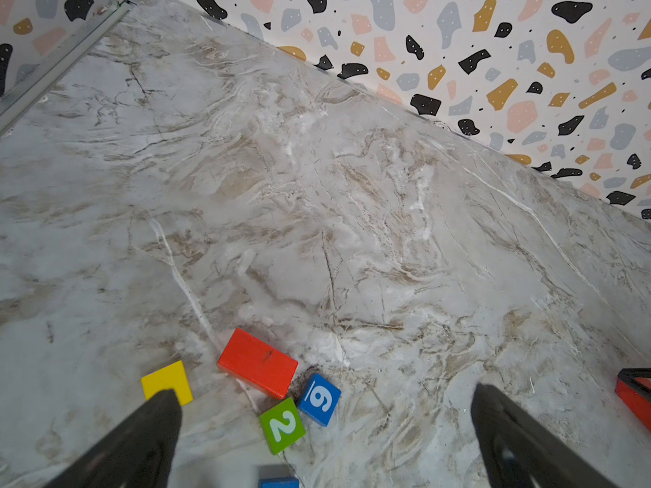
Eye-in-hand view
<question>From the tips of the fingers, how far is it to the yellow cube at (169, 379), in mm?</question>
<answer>194 mm</answer>
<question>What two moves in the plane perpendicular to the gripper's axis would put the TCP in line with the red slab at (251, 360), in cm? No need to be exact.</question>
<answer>left: 6 cm; down: 11 cm</answer>
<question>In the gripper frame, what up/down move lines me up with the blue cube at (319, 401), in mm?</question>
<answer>down: 151 mm</answer>
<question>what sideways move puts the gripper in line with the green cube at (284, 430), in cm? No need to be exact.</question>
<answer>left: 3 cm</answer>
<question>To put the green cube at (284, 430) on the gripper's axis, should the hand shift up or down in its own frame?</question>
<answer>down</answer>
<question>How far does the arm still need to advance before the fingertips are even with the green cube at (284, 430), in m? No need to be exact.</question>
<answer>0.09 m</answer>
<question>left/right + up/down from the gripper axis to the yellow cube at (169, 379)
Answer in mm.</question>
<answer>left: 122 mm; down: 110 mm</answer>
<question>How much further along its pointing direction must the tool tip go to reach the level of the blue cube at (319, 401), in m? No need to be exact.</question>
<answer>0.11 m</answer>
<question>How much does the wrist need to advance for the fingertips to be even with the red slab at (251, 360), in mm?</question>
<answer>118 mm</answer>
